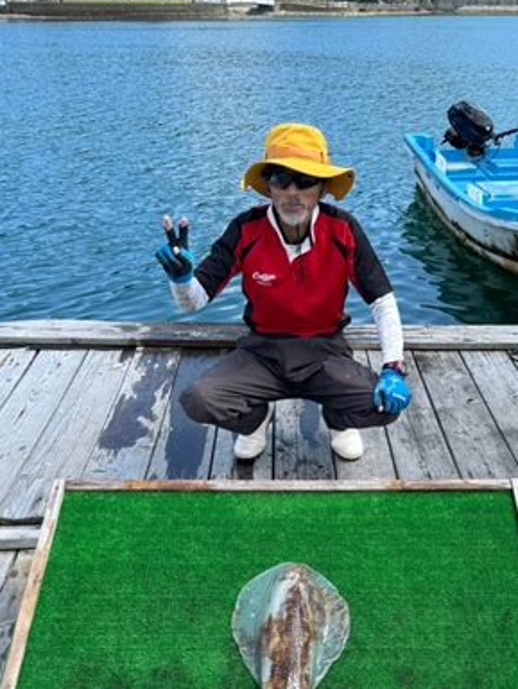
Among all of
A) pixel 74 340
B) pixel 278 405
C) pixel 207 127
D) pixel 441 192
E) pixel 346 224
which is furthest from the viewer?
pixel 207 127

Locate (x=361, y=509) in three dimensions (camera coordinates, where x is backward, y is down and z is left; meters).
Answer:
(-2.76, 0.65, -0.40)

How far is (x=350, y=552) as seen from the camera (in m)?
2.57

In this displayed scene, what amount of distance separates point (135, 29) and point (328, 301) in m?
77.0

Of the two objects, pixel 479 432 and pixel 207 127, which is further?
pixel 207 127

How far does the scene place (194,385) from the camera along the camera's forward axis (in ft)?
11.1

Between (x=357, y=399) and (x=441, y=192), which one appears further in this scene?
(x=441, y=192)

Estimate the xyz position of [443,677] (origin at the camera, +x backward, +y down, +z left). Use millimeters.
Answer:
(-2125, 1034, -572)

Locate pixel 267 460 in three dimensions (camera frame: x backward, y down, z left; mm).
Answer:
(-3628, 593, -47)

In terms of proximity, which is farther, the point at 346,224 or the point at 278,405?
the point at 278,405

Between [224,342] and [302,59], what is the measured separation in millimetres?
42404

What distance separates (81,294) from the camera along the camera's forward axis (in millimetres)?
11580

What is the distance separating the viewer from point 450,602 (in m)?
2.36

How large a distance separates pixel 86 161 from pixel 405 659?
1844 centimetres

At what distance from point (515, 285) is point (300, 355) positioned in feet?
25.0

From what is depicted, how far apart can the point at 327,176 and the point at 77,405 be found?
2.05m

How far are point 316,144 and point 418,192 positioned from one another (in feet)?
41.5

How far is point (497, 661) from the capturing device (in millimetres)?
2152

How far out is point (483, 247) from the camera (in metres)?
10.3

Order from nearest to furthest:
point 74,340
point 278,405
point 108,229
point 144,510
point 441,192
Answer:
point 144,510 → point 278,405 → point 74,340 → point 441,192 → point 108,229

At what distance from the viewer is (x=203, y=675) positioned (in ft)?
7.15

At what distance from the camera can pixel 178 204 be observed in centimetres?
1542

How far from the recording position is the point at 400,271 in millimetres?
11707
